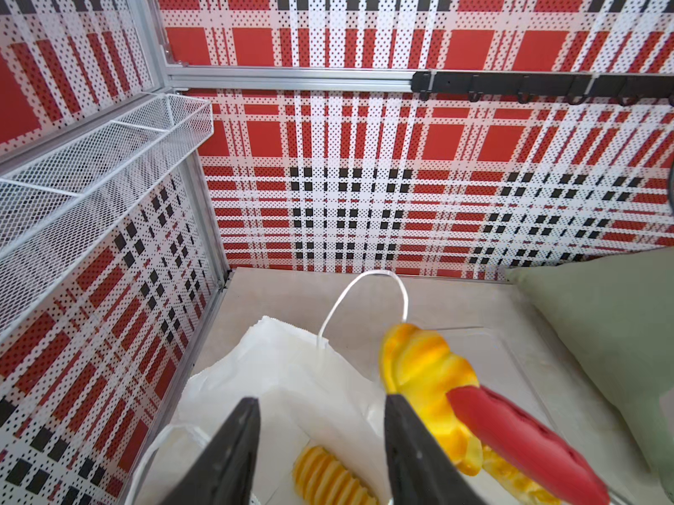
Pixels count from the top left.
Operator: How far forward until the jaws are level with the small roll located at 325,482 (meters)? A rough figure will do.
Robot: 0.16 m more.
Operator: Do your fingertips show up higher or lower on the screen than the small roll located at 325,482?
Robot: In the photo, the fingertips appear higher than the small roll located at 325,482.
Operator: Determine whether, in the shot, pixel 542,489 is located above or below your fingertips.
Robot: Pixel 542,489 appears below the fingertips in the shot.
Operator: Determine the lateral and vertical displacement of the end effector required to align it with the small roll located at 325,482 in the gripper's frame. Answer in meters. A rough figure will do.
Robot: Go 0.01 m right and 0.37 m down.
